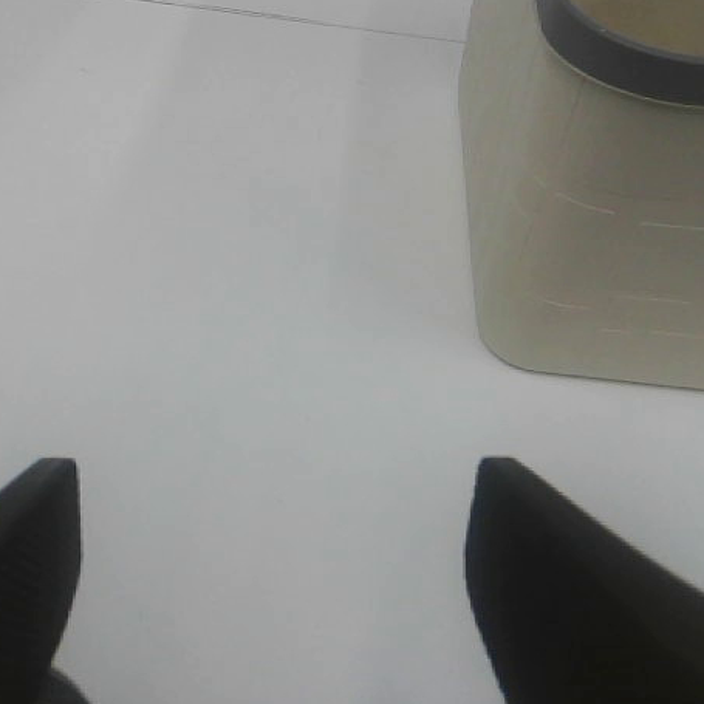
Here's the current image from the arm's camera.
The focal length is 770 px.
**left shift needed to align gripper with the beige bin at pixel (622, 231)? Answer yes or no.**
no

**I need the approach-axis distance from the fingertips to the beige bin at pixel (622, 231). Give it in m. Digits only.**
0.237

